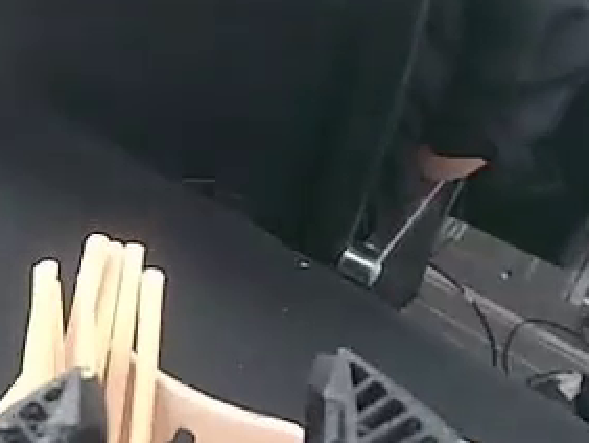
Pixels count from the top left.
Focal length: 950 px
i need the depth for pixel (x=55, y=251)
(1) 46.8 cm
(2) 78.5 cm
1

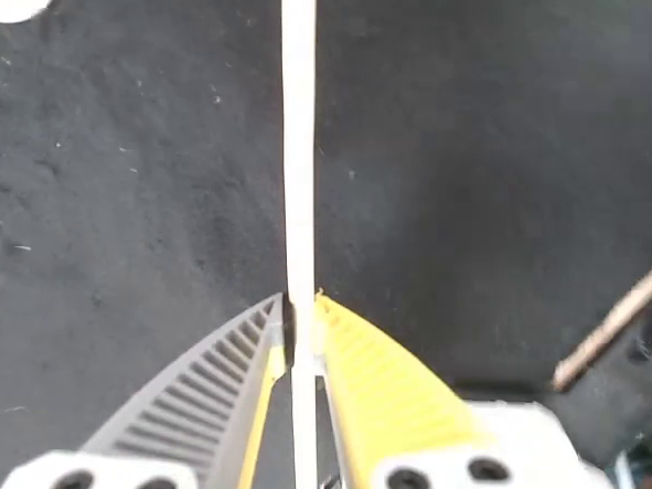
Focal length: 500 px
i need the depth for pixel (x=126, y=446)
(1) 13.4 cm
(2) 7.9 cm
2

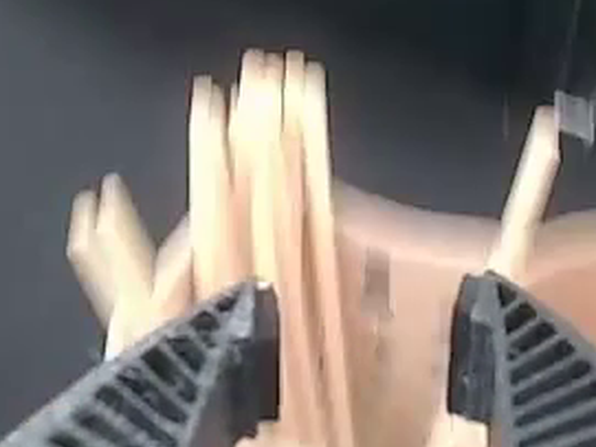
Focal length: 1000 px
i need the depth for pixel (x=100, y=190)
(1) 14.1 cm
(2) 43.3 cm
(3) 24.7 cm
2

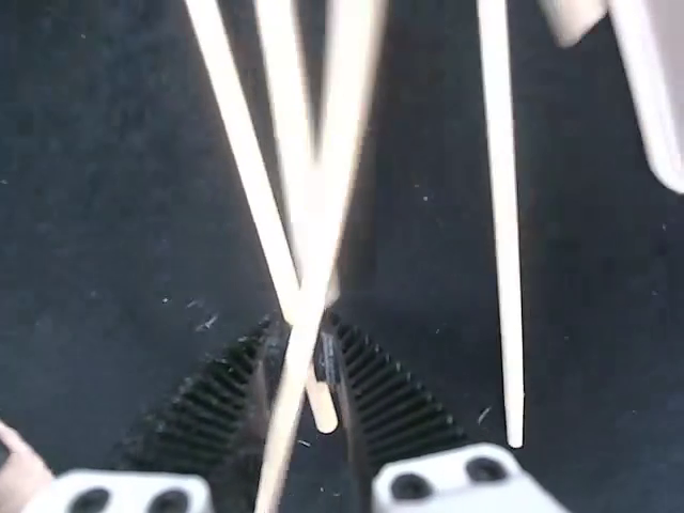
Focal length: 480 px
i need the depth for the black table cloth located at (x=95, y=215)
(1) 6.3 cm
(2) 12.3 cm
2

